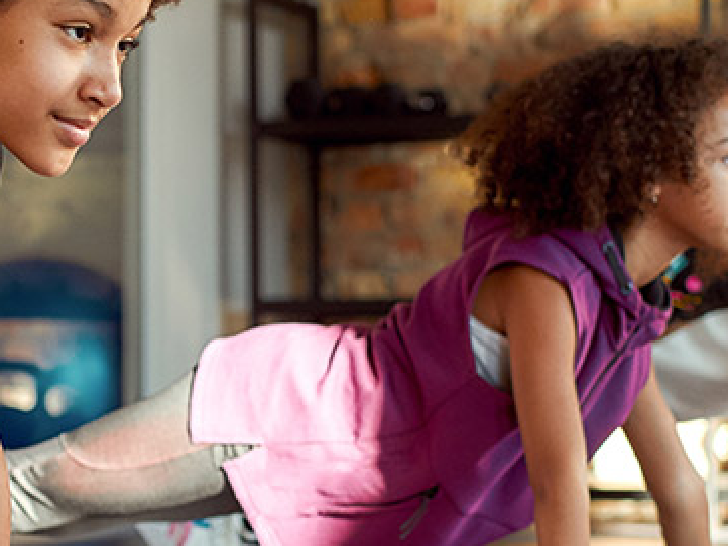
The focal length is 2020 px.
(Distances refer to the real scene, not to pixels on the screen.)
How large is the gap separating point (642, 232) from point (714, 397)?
1.62m

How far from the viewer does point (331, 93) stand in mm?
5524

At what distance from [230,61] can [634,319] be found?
11.0 ft

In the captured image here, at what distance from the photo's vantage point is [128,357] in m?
5.09

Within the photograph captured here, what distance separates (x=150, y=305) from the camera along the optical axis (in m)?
5.14

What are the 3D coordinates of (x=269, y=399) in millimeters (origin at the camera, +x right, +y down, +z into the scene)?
(-119, 159, 2527)

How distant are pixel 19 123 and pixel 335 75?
14.7ft

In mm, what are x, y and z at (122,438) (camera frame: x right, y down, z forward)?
(-301, 205, 2506)

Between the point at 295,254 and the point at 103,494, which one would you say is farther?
the point at 295,254

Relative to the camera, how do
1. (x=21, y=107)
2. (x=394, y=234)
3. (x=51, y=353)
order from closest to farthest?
(x=21, y=107)
(x=51, y=353)
(x=394, y=234)

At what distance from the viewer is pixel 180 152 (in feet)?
17.4

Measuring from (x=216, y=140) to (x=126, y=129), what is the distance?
45 centimetres

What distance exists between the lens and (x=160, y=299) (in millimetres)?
5199

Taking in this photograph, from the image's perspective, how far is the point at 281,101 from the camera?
19.0ft

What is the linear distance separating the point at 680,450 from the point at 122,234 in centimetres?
278

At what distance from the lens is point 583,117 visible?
2323 mm

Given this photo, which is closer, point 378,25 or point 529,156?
point 529,156

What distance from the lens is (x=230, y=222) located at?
5.59 metres

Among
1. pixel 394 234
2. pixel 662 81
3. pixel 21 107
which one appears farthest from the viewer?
pixel 394 234

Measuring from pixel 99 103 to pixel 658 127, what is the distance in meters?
0.93

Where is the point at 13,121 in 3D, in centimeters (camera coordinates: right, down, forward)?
(-26, -11, 151)

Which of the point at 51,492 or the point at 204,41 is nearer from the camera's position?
the point at 51,492

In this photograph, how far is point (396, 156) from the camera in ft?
19.0
